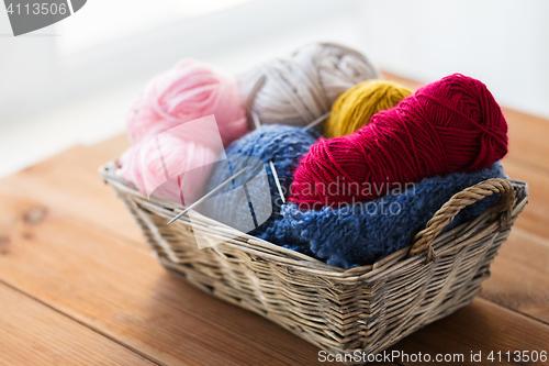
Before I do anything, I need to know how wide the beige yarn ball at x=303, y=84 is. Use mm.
85 mm
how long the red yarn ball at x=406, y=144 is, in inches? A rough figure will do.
7 in
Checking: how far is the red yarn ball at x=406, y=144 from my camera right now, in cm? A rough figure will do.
63 cm
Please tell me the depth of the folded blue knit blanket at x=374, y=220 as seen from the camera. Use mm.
607 mm
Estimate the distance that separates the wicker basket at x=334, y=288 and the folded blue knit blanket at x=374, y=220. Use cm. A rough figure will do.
6 cm
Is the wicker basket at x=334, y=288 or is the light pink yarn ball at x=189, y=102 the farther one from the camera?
The light pink yarn ball
